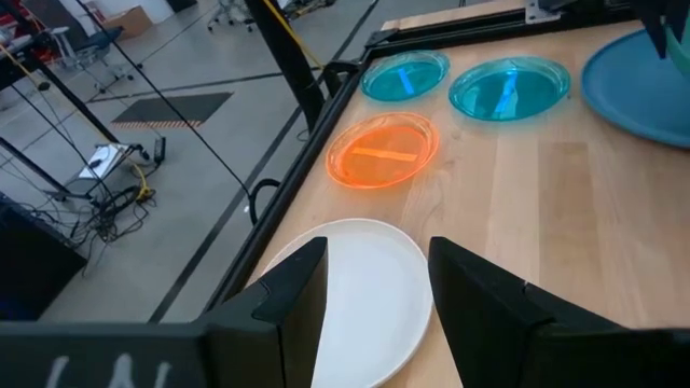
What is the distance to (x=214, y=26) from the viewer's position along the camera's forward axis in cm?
503.2

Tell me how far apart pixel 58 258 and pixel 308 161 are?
2.160 meters

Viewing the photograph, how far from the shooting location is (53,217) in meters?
2.426

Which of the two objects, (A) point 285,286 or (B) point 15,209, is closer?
(A) point 285,286

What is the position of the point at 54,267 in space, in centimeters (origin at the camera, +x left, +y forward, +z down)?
(164.5, 193.5, 39.5)

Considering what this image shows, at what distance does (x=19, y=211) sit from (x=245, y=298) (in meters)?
2.437

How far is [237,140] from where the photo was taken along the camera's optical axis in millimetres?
2520

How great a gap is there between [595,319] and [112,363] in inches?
2.82

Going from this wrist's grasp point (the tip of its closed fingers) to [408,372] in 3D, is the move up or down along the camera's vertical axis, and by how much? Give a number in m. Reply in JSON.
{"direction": "down", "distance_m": 0.126}

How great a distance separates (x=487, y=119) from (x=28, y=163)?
3108 mm

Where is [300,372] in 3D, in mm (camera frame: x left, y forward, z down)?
(10, 73, 37)

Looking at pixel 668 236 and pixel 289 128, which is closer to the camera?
pixel 668 236

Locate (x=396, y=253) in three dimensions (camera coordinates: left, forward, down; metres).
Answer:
(-0.051, 0.366, 0.059)

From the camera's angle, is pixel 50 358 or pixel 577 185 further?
pixel 577 185

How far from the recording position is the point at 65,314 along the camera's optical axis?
71.59 inches

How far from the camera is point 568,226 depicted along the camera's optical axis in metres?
0.331

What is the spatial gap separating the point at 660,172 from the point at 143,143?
3385 mm

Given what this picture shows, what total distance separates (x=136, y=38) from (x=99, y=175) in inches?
175.84

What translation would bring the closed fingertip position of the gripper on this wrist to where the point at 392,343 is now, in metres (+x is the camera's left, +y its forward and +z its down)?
(-0.029, 0.195, 0.109)

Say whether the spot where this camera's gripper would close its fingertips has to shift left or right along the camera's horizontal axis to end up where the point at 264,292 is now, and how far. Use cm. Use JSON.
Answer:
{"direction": "left", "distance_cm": 2.7}

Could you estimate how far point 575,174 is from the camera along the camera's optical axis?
0.369 meters

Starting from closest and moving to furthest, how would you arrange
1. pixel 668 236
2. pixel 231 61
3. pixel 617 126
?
1. pixel 668 236
2. pixel 617 126
3. pixel 231 61

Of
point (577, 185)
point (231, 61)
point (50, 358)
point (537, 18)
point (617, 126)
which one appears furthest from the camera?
point (231, 61)

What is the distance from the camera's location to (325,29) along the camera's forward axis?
358.7cm

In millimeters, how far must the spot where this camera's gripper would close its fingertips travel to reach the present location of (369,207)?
321

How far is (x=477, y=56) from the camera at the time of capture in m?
0.595

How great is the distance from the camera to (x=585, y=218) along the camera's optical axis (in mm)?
331
